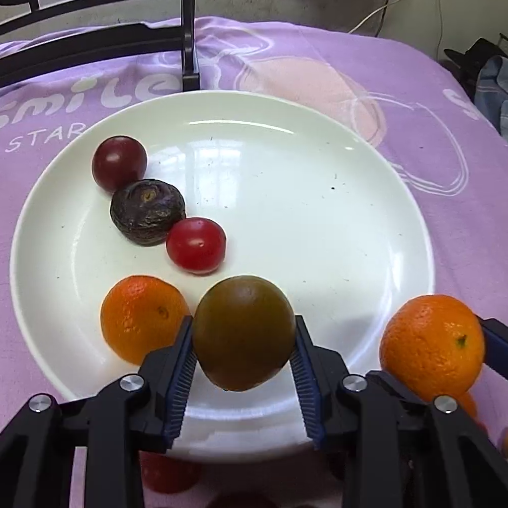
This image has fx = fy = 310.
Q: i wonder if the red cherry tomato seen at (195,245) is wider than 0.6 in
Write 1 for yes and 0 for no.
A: 1
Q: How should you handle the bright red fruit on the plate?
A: Grip it gently, since squeezing too hard could burst its skin.
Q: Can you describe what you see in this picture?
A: A black two-fingered gripper holds a round brownish-green fruit over a white plate with several small fruits on it, set on a purple cloth with white lettering.
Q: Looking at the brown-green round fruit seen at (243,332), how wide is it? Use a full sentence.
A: The true width of the brown-green round fruit seen at (243,332) is 1.3 in.
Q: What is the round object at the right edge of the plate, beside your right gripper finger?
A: It is an orange citrus fruit, like a small orange or mandarin.
